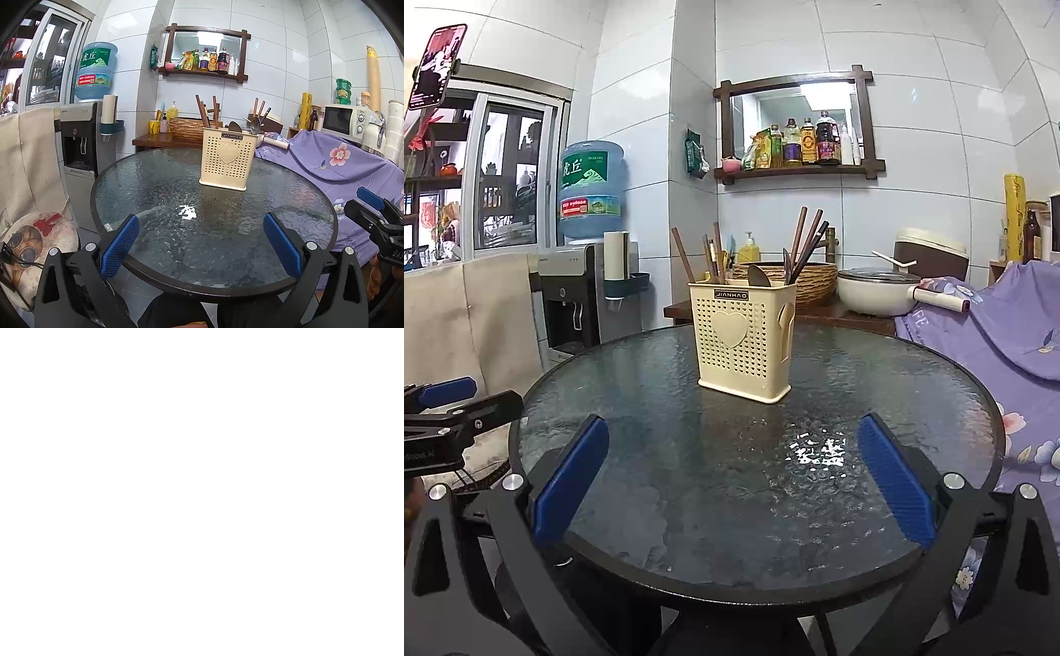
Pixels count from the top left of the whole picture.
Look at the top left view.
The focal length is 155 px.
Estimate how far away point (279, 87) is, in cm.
120.4
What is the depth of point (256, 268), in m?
0.186
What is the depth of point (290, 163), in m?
0.849
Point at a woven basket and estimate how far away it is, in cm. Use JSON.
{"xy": [186, 125], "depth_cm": 93.9}
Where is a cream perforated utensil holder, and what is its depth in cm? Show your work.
Pixel: (228, 157)
Edge pixels: (202, 154), (251, 162)
Span in the image = √((251 − 202)² + (162 − 154)²) = 50 px
True span ≈ 13.1 cm
Depth = focal length × true span / span in the image = 155 × 13.1 / 50 = 40.6 cm
